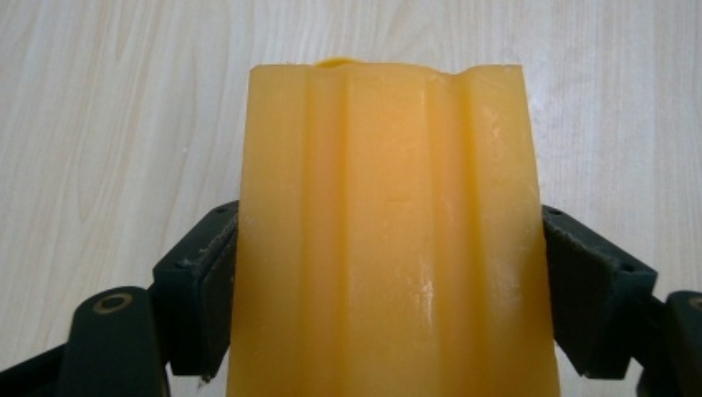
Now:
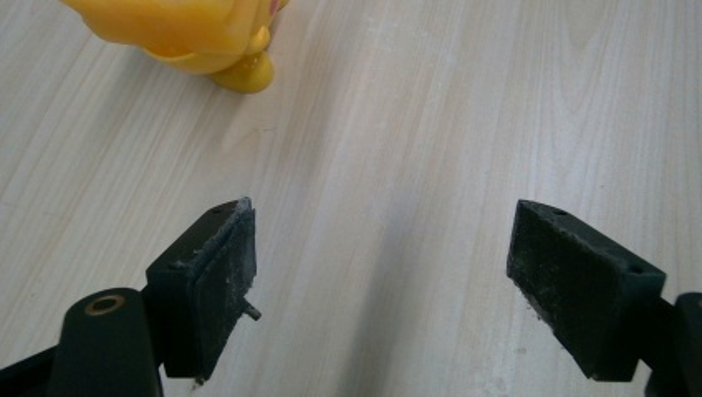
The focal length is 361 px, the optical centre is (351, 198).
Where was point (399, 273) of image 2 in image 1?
out of view
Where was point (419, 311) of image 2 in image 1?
out of view
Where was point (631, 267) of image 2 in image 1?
on the gripper
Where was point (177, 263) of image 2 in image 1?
on the gripper
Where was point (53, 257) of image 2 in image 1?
out of view
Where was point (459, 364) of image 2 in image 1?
out of view
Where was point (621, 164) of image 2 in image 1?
out of view
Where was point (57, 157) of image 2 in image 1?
out of view
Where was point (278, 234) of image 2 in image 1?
out of view
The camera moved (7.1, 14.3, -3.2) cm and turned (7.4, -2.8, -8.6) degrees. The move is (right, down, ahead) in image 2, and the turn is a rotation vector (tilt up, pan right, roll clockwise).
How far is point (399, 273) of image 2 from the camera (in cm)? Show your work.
In image 1: out of view, so can't triangulate
Depth by eye ≈ 17.7 cm
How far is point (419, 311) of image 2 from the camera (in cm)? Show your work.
In image 1: out of view, so can't triangulate
Depth by eye ≈ 17.2 cm
